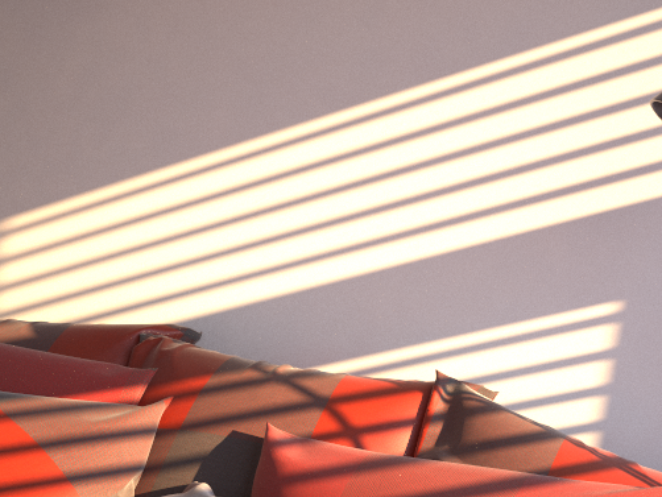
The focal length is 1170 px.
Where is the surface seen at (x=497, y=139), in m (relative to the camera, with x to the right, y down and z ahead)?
(0.34, -0.22, 2.39)

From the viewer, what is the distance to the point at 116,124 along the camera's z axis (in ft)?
9.16

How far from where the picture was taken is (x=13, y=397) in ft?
6.88

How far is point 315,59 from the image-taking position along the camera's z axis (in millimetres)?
2583

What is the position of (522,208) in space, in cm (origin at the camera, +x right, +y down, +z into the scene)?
(38, -8, 235)

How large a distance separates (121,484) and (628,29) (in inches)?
50.6

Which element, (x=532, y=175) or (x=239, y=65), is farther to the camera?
(x=239, y=65)

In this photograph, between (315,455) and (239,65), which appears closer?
(315,455)

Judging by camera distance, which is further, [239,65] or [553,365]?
[239,65]

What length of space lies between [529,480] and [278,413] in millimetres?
561

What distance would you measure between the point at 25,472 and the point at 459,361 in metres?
0.90

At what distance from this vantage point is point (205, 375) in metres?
2.28

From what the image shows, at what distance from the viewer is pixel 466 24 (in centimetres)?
244

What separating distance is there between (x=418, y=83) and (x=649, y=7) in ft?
1.57

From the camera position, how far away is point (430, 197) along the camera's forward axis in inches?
95.8

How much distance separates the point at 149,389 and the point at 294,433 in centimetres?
36

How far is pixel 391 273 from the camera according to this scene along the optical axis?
2453 mm

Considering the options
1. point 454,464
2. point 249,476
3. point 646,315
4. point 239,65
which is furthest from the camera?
point 239,65

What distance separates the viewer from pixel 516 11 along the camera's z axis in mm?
2401

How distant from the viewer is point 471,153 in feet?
7.90

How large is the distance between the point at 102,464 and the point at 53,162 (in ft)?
3.51

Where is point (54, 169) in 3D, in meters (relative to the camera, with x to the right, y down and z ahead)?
(-0.67, -0.19, 2.86)

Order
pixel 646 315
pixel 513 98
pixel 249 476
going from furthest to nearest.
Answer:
pixel 513 98 → pixel 646 315 → pixel 249 476
